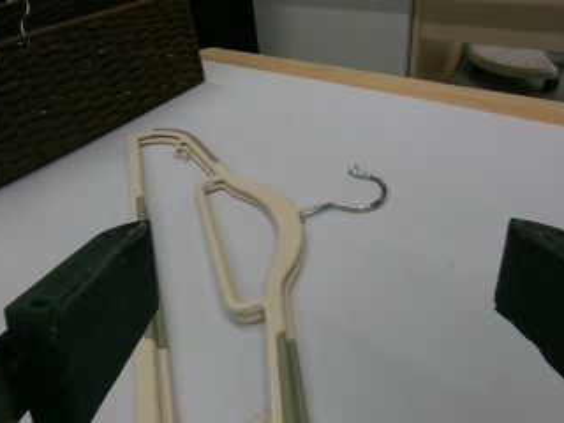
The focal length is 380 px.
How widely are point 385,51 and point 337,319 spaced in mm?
1471

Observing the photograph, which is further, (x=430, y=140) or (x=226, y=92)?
(x=226, y=92)

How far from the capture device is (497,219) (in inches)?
10.84

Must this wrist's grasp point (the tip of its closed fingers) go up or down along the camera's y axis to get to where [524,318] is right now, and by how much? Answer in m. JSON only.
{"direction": "down", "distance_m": 0.018}

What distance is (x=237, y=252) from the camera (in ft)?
0.939

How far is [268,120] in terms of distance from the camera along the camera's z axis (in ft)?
1.444

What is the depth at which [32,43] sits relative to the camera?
1.243 ft

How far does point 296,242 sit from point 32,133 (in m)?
0.315

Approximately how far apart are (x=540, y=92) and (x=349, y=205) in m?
1.737

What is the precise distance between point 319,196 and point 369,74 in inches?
12.05

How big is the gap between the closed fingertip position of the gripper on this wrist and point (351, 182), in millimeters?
228

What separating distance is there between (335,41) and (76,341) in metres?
1.701

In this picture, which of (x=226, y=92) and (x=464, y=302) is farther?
(x=226, y=92)

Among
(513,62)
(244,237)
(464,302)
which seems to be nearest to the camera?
(464,302)

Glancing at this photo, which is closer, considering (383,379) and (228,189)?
(383,379)

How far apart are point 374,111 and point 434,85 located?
137 millimetres

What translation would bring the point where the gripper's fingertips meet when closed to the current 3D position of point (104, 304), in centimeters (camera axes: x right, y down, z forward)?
(-4.5, 1.1, -3.9)

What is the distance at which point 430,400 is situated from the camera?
7.44 inches

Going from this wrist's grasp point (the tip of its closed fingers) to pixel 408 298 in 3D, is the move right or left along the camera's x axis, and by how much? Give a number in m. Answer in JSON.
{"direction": "right", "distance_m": 0.067}

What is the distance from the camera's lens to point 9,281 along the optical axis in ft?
0.973

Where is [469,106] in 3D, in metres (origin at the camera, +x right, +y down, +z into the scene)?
(0.221, -0.123, 0.442)

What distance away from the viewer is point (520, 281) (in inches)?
3.36

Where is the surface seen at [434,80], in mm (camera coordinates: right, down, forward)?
(675, -581, 1671)

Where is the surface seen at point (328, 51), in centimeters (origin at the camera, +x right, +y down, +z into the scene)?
(20.0, -68.2, 162.8)

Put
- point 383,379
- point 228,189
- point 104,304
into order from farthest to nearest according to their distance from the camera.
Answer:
point 228,189 → point 383,379 → point 104,304

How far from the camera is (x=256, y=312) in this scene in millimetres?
241

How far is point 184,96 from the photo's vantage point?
1.718ft
